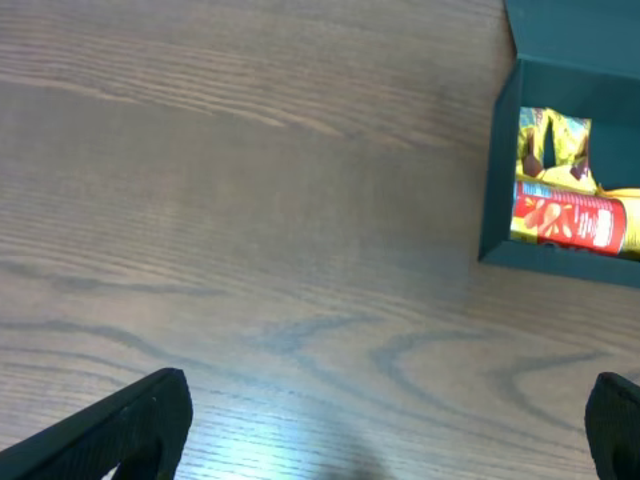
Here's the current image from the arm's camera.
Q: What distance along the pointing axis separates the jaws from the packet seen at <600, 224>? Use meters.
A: 0.264 metres forward.
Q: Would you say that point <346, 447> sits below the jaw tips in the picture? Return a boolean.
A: True.
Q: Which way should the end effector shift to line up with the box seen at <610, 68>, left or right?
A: I'd say right.
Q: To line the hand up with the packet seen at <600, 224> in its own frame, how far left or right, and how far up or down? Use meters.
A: You'd move 0.182 metres right and 0.077 metres down.
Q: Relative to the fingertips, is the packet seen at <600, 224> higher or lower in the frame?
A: In the frame, the packet seen at <600, 224> appears higher than the fingertips.
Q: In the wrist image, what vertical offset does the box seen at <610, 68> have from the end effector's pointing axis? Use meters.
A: Looks like 0.040 metres up.
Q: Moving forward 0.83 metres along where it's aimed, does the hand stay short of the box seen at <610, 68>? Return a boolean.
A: False
